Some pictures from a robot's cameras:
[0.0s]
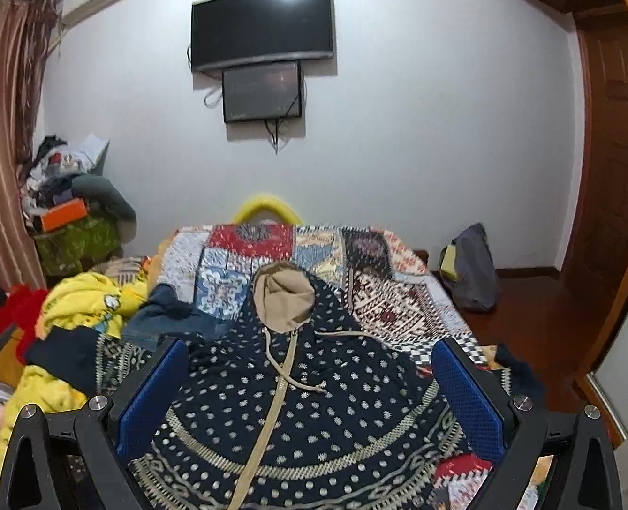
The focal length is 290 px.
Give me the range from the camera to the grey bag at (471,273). 137.0 cm
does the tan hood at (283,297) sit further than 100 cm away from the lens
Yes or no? no
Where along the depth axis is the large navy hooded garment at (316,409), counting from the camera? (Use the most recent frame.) 34.6 cm
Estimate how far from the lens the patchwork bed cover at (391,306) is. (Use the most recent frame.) 63.2 cm
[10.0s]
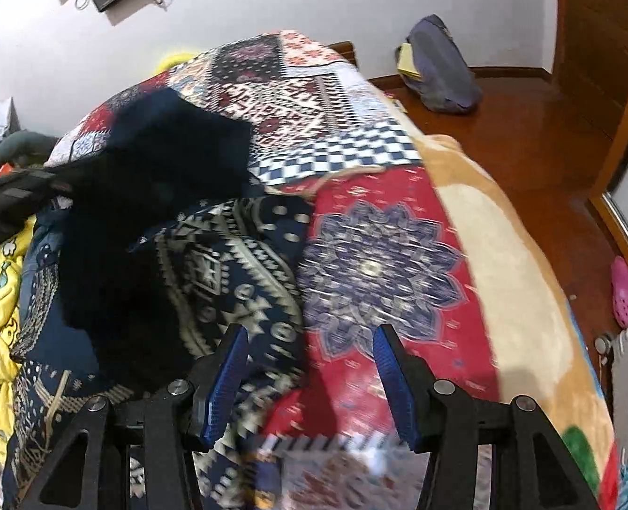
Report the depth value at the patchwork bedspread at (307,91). 41.8 cm
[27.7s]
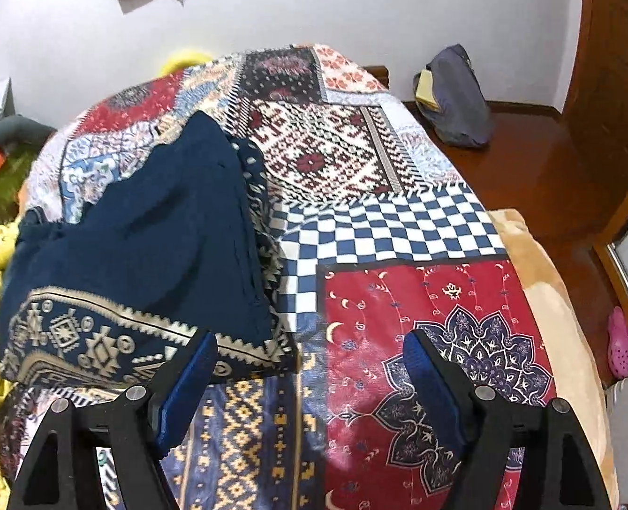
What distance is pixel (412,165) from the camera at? 31.0 cm
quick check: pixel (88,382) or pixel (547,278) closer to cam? pixel (88,382)
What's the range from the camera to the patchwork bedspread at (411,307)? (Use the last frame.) 18.4 cm
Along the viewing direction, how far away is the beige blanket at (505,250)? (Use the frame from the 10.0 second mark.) 19.1 cm
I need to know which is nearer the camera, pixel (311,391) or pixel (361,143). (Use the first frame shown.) pixel (311,391)
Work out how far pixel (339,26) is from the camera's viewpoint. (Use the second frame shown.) 100.1 cm
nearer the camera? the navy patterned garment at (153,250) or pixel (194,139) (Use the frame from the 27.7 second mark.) the navy patterned garment at (153,250)
